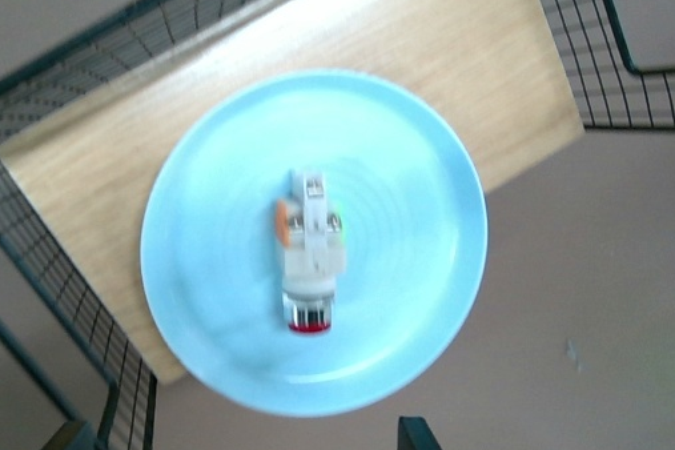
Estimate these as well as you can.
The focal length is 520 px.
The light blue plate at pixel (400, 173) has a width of nineteen centimetres.
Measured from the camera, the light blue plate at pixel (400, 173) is twenty-nine centimetres away.
